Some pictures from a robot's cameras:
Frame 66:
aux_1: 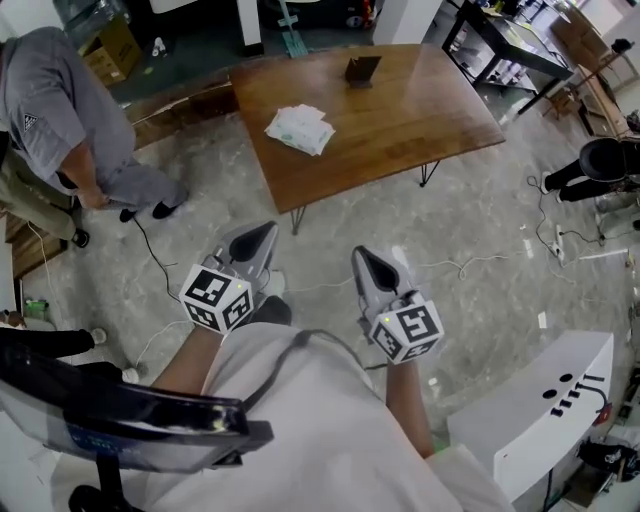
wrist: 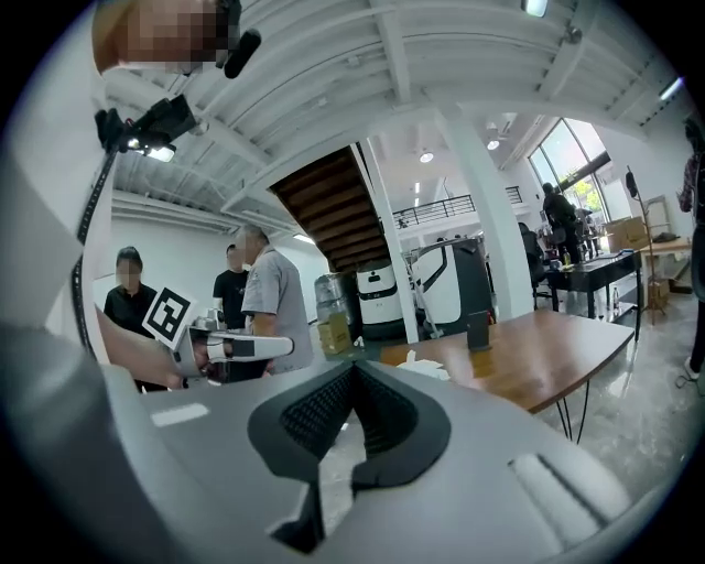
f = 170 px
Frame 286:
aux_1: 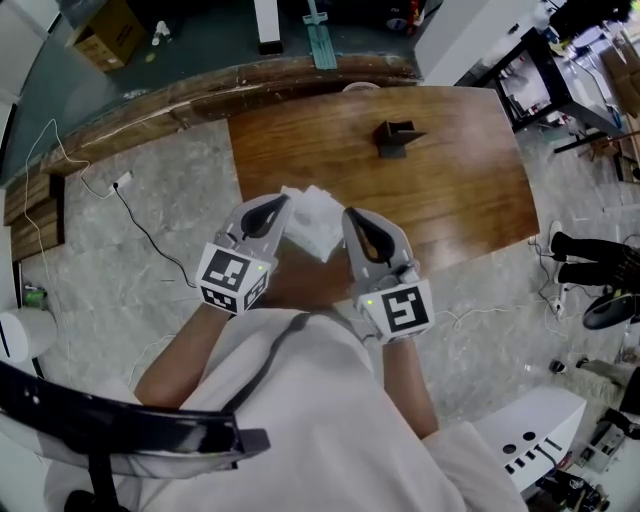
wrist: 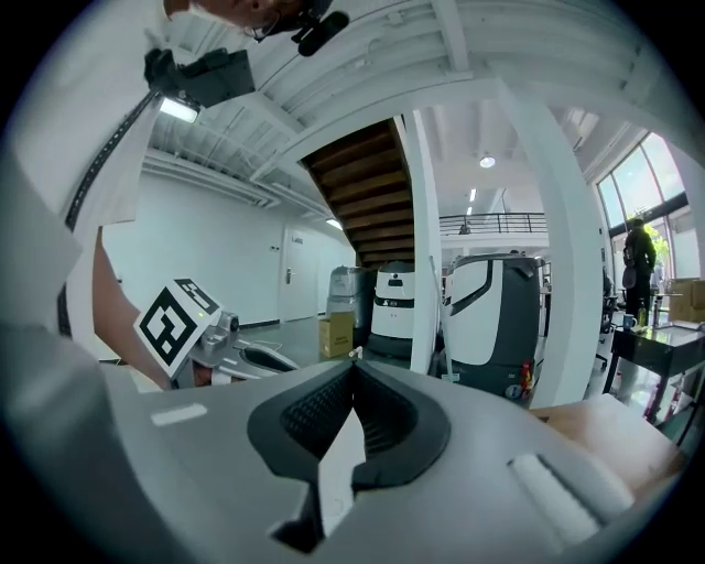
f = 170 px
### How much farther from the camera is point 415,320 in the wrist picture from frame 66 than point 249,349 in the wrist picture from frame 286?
1.25 meters

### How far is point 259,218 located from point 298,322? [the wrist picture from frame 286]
2.22 meters

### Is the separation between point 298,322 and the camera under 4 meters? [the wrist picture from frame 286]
yes

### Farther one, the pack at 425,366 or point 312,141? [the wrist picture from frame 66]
point 312,141

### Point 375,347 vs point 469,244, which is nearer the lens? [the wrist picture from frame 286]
point 375,347

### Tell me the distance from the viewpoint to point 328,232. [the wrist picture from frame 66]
2.79 meters

